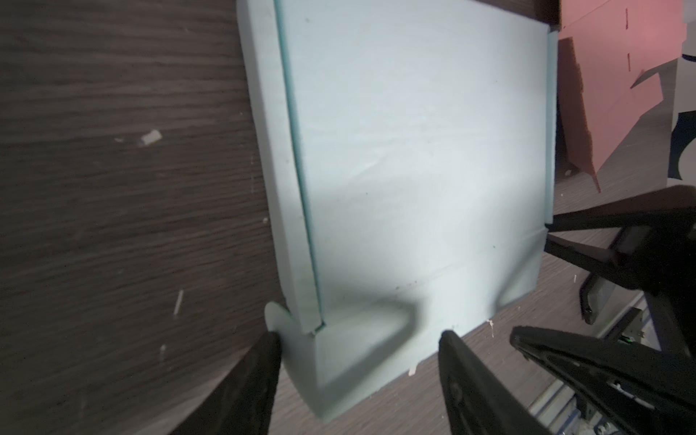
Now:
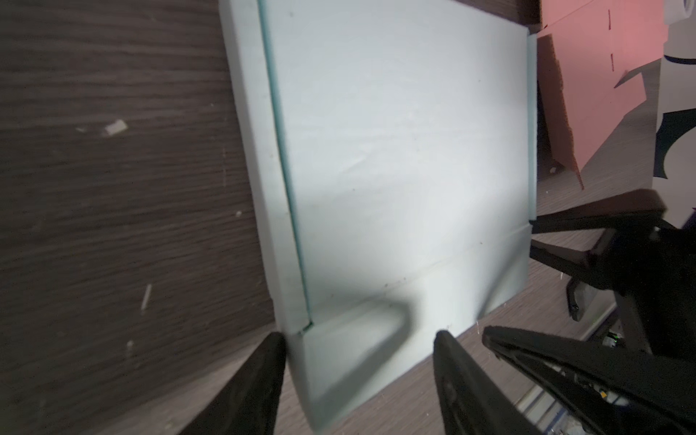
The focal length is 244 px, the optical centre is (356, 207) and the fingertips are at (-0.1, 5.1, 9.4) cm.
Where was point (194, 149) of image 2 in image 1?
[223, 157]
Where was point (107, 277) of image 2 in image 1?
[142, 283]
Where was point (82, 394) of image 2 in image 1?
[120, 396]
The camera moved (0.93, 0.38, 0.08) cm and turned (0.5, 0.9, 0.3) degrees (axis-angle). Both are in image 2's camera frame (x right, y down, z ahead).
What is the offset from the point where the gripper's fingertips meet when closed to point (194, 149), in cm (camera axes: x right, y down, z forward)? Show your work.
Same point in image 1: (223, 157)
Lens distortion: small
Without the rotation = (223, 157) rotated by (-0.5, -0.9, -0.3) degrees = (218, 159)
Disparity in x = 218 - 194 = 24 px
Pixels from centre = 218 - 356 = -138 px
Depth = (focal length * move right - pixels from centre * move ahead) / disparity = (244 * 0.93 - (-138) * 0.08) / 24 = (226.92 - (-11.04)) / 24 = 237.96 / 24 = 9.9 cm
Right of the camera: about -6.6 cm
Down from the camera: about -2.2 cm
From the fingertips = (right, down, depth) - fingertips = (-6.6, -2.2, 9.9) - (-0.1, 5.1, 9.4) = (-6.5, -7.3, 0.5) cm
Would closing now pinch that exact spot? no
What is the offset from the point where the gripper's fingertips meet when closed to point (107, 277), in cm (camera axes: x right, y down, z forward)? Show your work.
Same point in image 1: (142, 283)
Lens distortion: small
Without the rotation = (142, 283) rotated by (-0.5, -0.9, -0.3) degrees = (135, 288)
Disparity in x = 135 - 107 = 28 px
Pixels from centre = 135 - 356 = -221 px
Depth = (focal length * move right - pixels from centre * move ahead) / disparity = (244 * 0.93 - (-221) * 0.08) / 28 = (226.92 - (-17.68)) / 28 = 244.6 / 28 = 8.7 cm
Right of the camera = (x - centre x) * depth / focal length = (107 - 356) * 8.7 / 244 = -8.9 cm
Down from the camera = (y - centre y) * depth / focal length = (277 - 207) * 8.7 / 244 = 2.5 cm
From the fingertips = (right, down, depth) - fingertips = (-8.9, 2.5, 8.7) - (-0.1, 5.1, 9.4) = (-8.8, -2.6, -0.7) cm
Would closing now pinch that exact spot? no
